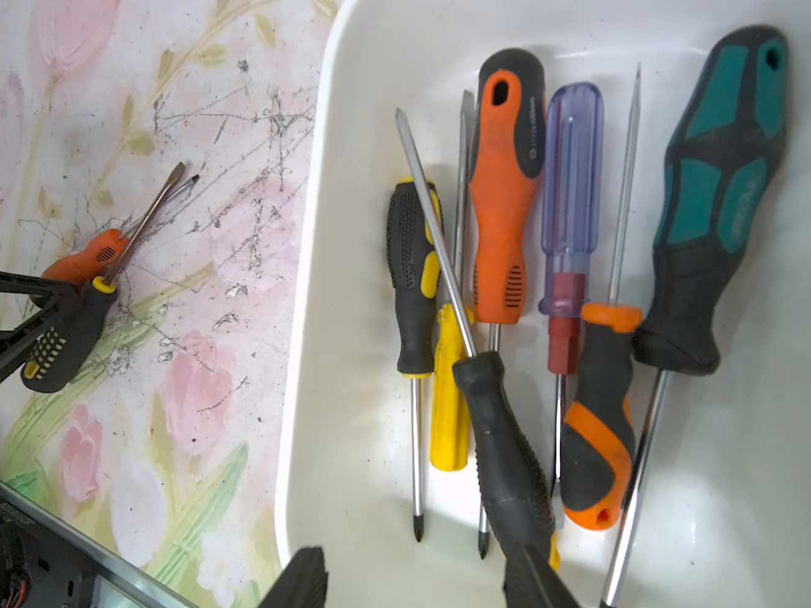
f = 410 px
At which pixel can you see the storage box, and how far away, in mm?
(784, 514), 119 millimeters

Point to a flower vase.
I can't tell, because I don't see any flower vase.

